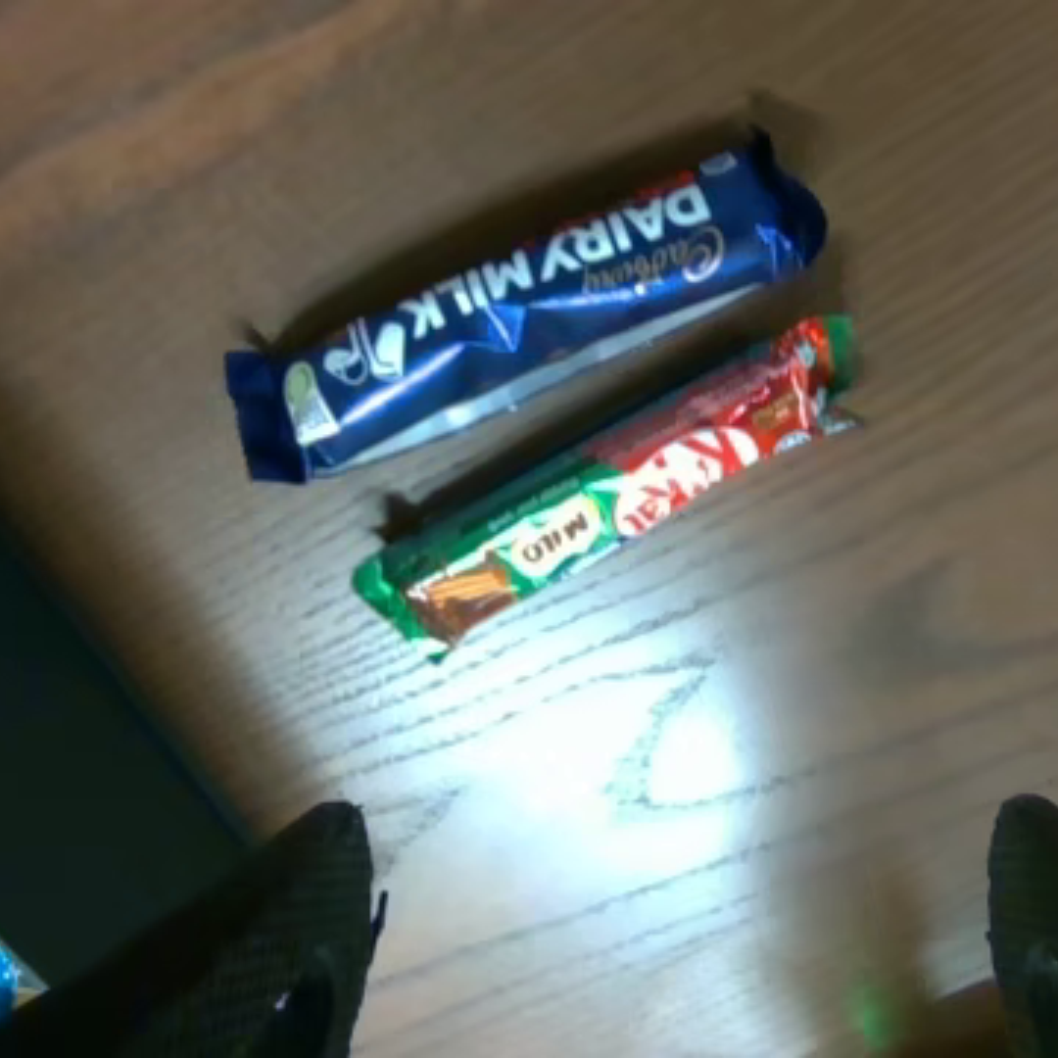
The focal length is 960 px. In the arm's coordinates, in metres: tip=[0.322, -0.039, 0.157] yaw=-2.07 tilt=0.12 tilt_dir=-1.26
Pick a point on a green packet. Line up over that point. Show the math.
Green packet: at (601, 495)
Where the gripper would land: (622, 464)
Offset right in the picture ≈ -0.006 m
Offset up in the picture ≈ -0.008 m
Picture right, in the arm's axes = (cos(yaw), sin(yaw)) = (cos(-2.07), sin(-2.07)) = (-0.479, -0.878)
Picture up, in the arm's axes = (-sin(yaw), cos(yaw)) = (0.878, -0.479)
Move = offset right × picture right + offset up × picture up = -0.006 × (-0.479, -0.878) + (-0.008) × (0.878, -0.479) = (-0.004, 0.009) m
Target = tip + move = (0.322, -0.039) + (-0.004, 0.009) = (0.318, -0.030) m
Distance to move = √((-0.004)² + 0.009²) = 0.010 m
Lined up already (within 0.02 m)? 0.010 < 0.02, so yes
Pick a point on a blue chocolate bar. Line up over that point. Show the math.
Blue chocolate bar: at (568, 304)
Where the gripper would land: (622, 464)
Offset right in the picture ≈ -0.012 m
Offset up in the picture ≈ 0.039 m
Picture right, in the arm's axes = (cos(yaw), sin(yaw)) = (cos(-2.07), sin(-2.07)) = (-0.479, -0.878)
Picture up, in the arm's axes = (-sin(yaw), cos(yaw)) = (0.878, -0.479)
Move = offset right × picture right + offset up × picture up = -0.012 × (-0.479, -0.878) + 0.039 × (0.878, -0.479) = (0.040, -0.008) m
Target = tip + move = (0.322, -0.039) + (0.040, -0.008) = (0.362, -0.047) m
Distance to move = √(0.040² + (-0.008)²) = 0.041 m
Lined up already (within 0.02 m)? 0.041 ≥ 0.02, so no
